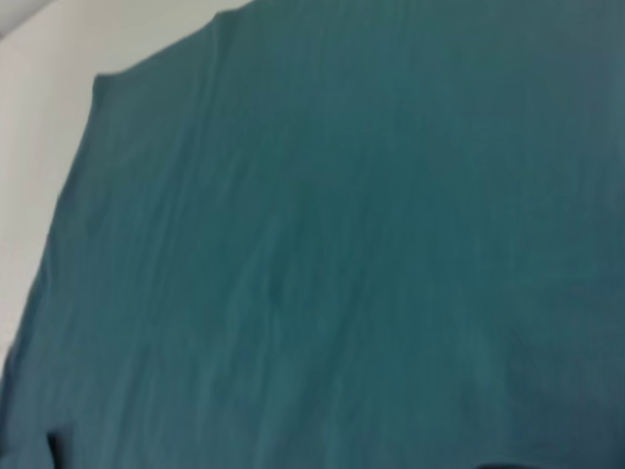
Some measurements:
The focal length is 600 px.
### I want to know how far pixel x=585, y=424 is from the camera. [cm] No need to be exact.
24 cm.

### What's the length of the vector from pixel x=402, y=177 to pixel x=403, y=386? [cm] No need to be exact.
13 cm.

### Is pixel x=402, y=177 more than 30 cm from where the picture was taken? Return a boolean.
True

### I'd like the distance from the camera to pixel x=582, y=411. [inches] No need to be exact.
10 in.

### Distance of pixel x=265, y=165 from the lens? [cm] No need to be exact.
45 cm.

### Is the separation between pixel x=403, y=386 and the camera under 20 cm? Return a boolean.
False

